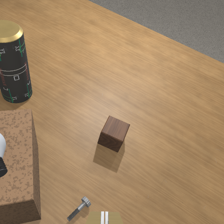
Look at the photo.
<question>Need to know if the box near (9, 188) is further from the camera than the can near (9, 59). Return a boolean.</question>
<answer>False</answer>
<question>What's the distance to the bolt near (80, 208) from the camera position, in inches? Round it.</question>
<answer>Approximately 10 inches.</answer>
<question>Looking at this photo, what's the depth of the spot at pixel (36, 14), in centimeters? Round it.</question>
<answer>55 centimeters.</answer>
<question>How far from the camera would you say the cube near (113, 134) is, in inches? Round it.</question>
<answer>The cube near (113, 134) sits about 12 inches away.</answer>
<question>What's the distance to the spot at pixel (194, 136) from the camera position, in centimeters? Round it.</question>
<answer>Maybe 39 centimeters.</answer>
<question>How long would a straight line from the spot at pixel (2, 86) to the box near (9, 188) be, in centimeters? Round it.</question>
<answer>Somewhere around 20 centimeters.</answer>
